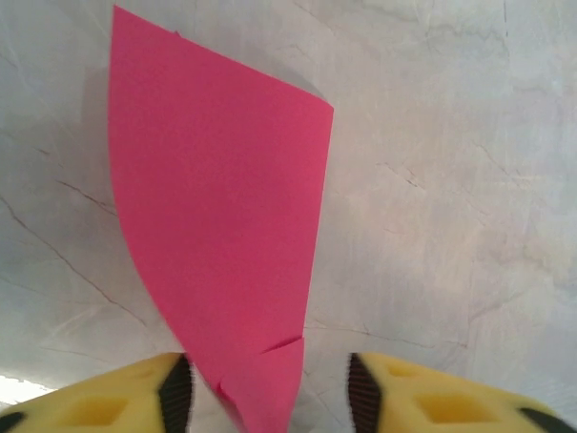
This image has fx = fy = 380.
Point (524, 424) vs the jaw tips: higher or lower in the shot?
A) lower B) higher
A
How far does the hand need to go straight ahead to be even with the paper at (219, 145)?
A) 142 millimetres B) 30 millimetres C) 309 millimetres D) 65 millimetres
D
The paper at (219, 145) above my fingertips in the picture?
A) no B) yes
B
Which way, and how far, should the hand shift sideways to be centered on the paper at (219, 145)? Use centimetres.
1.7 centimetres left
